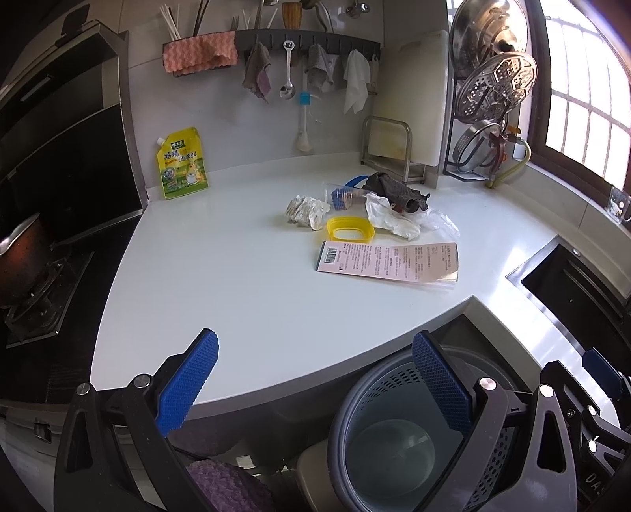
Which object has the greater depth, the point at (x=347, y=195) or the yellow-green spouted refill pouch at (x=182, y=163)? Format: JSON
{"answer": "yellow-green spouted refill pouch"}
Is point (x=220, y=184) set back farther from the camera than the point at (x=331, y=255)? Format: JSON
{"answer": true}
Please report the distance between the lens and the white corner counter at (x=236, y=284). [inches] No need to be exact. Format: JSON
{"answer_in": 12}
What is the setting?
A home kitchen
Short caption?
Litter on a kitchen counter above a bin
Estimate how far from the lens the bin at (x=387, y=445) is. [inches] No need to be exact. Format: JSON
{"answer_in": 15}
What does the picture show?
A gripper with blue pads faces a white kitchen counter holding crumpled wrappers, a yellow plastic piece and a printed pink sheet, with an open grey bin below.
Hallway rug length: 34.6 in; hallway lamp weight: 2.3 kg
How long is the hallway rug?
The hallway rug is 34.6 in long.
